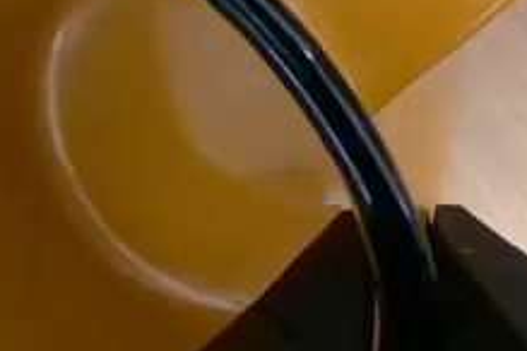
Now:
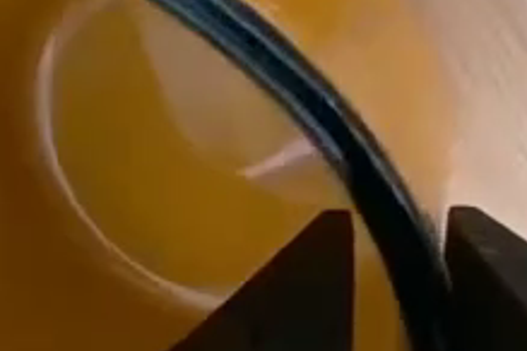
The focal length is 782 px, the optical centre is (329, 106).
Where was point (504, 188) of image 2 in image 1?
[491, 174]
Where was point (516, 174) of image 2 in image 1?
[503, 160]
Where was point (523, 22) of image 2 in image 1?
[512, 14]
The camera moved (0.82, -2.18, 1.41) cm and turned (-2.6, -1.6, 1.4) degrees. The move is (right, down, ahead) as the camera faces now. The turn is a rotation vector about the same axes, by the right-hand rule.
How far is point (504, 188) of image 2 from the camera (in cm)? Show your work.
In image 1: (491, 174)
Lens distortion: small
With the camera's turn undone = (491, 174) rotated by (2.6, 1.6, -1.4) degrees = (515, 134)
Disparity in y = 134 - 188 = -54 px
Pixels from centre = 134 - 106 = 28 px
Depth = (focal length * move down - pixels from centre * move ahead) / disparity = (782 * (-2.18) - 28 * 1.41) / (-54) = (-1704.76 - 39.48) / (-54) = -1744.24 / (-54) = 32.3 cm
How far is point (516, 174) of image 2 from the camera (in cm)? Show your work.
In image 1: (503, 160)
Lens distortion: small
With the camera's turn undone = (503, 160) rotated by (2.6, 1.6, -1.4) degrees = (527, 120)
Disparity in y = 120 - 174 = -54 px
Pixels from centre = 120 - 106 = 14 px
Depth = (focal length * move down - pixels from centre * move ahead) / disparity = (782 * (-2.18) - 14 * 1.41) / (-54) = (-1704.76 - 19.74) / (-54) = -1724.5 / (-54) = 31.9 cm
